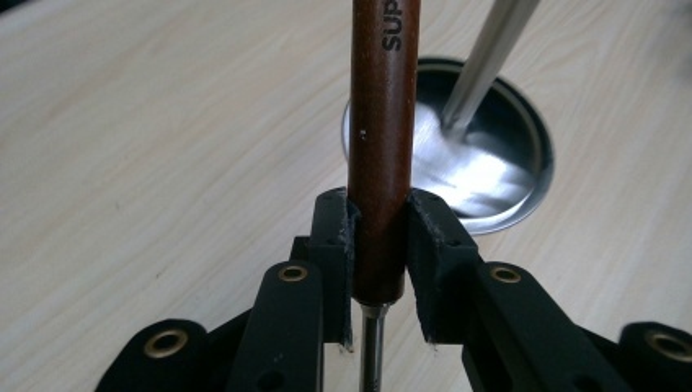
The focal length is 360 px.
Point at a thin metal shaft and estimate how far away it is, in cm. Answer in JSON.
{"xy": [464, 110], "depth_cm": 22.2}
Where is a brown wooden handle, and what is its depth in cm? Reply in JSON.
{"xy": [385, 18], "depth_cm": 8.7}
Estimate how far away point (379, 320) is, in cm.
10.8
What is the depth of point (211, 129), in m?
0.239
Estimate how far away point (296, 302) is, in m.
0.063
